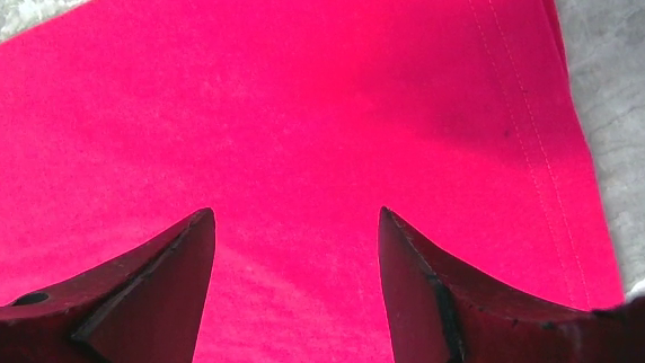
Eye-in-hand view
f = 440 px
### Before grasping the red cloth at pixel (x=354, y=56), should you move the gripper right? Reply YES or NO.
YES

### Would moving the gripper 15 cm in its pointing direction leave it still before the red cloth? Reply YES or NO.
NO

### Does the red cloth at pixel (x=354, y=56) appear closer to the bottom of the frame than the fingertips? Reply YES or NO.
NO

